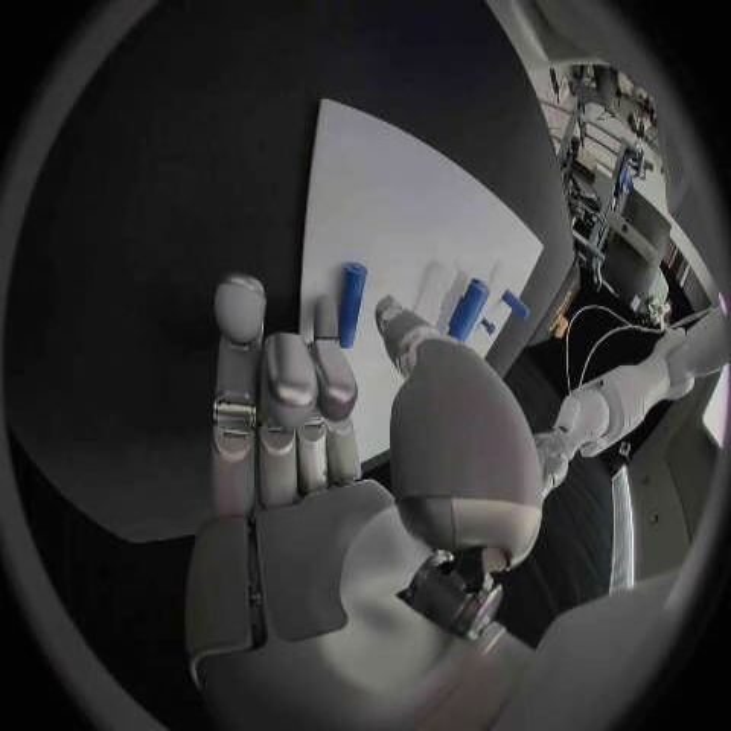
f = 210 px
Is the peg at [352, 302] further back in the scene than pixel [465, 335]?
no
Is pixel [221, 194] further back in the scene than pixel [405, 288]?
no
Is pixel [510, 252] further back in the scene than pixel [469, 258]?
yes
